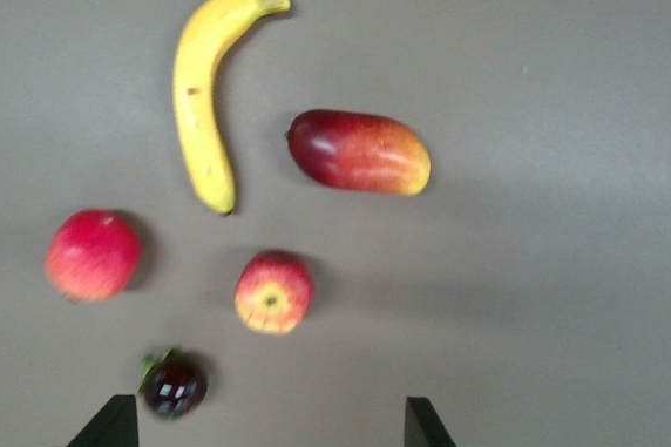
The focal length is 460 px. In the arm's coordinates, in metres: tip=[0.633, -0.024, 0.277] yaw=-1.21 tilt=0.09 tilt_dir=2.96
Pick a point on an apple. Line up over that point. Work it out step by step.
Apple: at (276, 285)
Where the gripper would land: (299, 280)
Error right in the picture ≈ -0.019 m
Error up in the picture ≈ -0.003 m
Picture right, in the arm's axes = (cos(yaw), sin(yaw)) = (cos(-1.21), sin(-1.21)) = (0.353, -0.936)
Picture up, in the arm's axes = (-sin(yaw), cos(yaw)) = (0.936, 0.353)
Move = error right * picture right + error up * picture up = -0.019 * (0.353, -0.936) + (-0.003) * (0.936, 0.353) = (-0.010, 0.017) m
Goal = tip + move = (0.633, -0.024) + (-0.010, 0.017) = (0.623, -0.007) m
Distance to move = sqrt((-0.010)^2 + 0.017^2) = 0.01972 m
Lined up before moving (within 0.02 m)? 0.01972 < 0.02, so yes
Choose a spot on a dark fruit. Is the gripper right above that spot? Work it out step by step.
Dark fruit: at (174, 385)
Where the gripper would land: (299, 280)
Error right in the picture ≈ -0.119 m
Error up in the picture ≈ -0.102 m
Picture right, in the arm's axes = (cos(yaw), sin(yaw)) = (cos(-1.21), sin(-1.21)) = (0.353, -0.936)
Picture up, in the arm's axes = (-sin(yaw), cos(yaw)) = (0.936, 0.353)
Move = error right * picture right + error up * picture up = -0.119 * (0.353, -0.936) + (-0.102) * (0.936, 0.353) = (-0.137, 0.075) m
Goal = tip + move = (0.633, -0.024) + (-0.137, 0.075) = (0.496, 0.051) m
Distance to move = sqrt((-0.137)^2 + 0.075^2) = 0.156 m
Lined up (within 0.02 m)? 0.156 >= 0.02, so no
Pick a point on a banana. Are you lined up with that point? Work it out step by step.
Banana: at (226, 15)
Where the gripper would land: (299, 280)
Error right in the picture ≈ -0.056 m
Error up in the picture ≈ 0.216 m
Picture right, in the arm's axes = (cos(yaw), sin(yaw)) = (cos(-1.21), sin(-1.21)) = (0.353, -0.936)
Picture up, in the arm's axes = (-sin(yaw), cos(yaw)) = (0.936, 0.353)
Move = error right * picture right + error up * picture up = -0.056 * (0.353, -0.936) + 0.216 * (0.936, 0.353) = (0.182, 0.129) m
Goal = tip + move = (0.633, -0.024) + (0.182, 0.129) = (0.815, 0.105) m
Distance to move = sqrt(0.182^2 + 0.129^2) = 0.223 m
Lined up (within 0.02 m)? 0.223 >= 0.02, so no
